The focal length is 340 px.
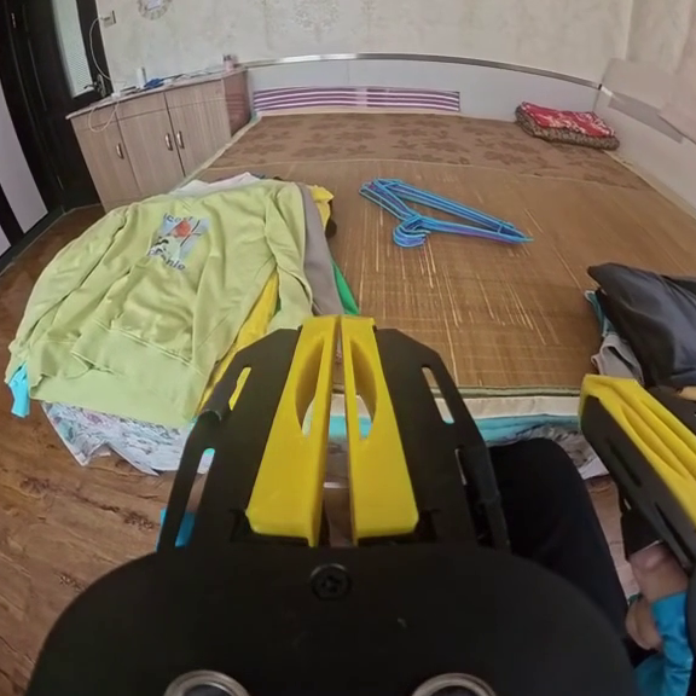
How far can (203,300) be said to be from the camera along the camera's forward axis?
53.8 cm

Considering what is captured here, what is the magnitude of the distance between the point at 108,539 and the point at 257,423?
3.686 ft

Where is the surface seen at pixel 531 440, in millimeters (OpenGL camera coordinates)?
(260, -136, -440)

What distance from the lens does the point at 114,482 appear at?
0.899 meters

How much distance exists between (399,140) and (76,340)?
1404 millimetres

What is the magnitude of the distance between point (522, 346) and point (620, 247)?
1.919ft

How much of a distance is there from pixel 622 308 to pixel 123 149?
2403 mm

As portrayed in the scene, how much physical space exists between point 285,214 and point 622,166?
1.776 m

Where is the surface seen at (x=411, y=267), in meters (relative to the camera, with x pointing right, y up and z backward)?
(0.130, 0.162, -0.672)

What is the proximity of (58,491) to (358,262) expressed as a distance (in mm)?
1222

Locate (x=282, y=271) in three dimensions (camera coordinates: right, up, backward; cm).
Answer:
(-11.3, 13.1, -56.7)

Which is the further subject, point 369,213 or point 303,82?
point 303,82

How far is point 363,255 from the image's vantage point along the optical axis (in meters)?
0.702

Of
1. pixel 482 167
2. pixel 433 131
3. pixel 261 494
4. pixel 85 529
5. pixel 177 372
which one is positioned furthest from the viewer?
pixel 433 131

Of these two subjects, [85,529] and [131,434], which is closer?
[131,434]

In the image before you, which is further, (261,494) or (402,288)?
(402,288)

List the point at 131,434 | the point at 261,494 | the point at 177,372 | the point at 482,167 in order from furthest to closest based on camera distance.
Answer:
the point at 482,167
the point at 131,434
the point at 177,372
the point at 261,494

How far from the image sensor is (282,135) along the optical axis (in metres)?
1.412

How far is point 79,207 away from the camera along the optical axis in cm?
230.6

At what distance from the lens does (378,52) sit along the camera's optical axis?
4.799ft

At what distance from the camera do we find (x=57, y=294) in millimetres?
530

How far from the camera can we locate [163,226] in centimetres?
68.4

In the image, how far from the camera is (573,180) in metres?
1.050
